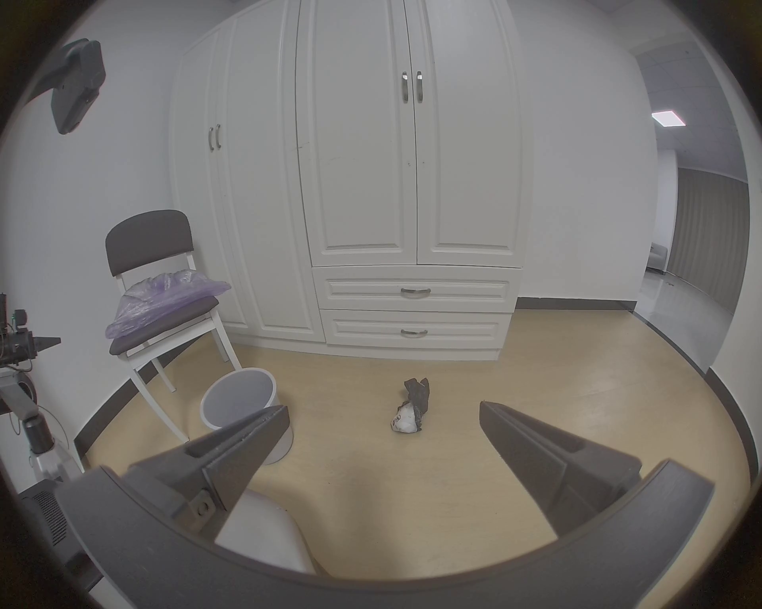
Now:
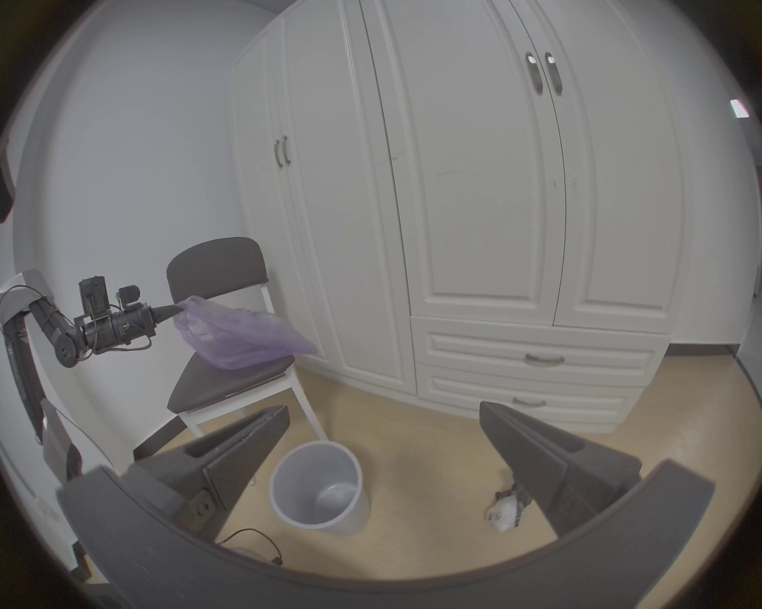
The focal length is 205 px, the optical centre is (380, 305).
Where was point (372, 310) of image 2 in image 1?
[282, 267]
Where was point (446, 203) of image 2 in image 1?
[334, 180]
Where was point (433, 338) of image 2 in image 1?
[330, 284]
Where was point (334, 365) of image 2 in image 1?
[253, 328]
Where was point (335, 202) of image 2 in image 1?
[254, 179]
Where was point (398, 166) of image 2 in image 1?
[302, 153]
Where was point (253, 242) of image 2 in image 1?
[182, 215]
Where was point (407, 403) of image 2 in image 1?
[319, 353]
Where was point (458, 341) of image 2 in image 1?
[349, 284]
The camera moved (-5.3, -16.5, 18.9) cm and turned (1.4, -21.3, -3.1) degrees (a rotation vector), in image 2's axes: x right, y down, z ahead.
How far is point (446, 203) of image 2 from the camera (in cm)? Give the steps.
In image 1: (334, 180)
Lens distortion: too large to triangulate
Estimated depth: about 44.6 cm
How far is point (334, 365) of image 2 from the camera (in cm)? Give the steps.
In image 1: (253, 328)
Lens distortion: too large to triangulate
Estimated depth: about 95.5 cm
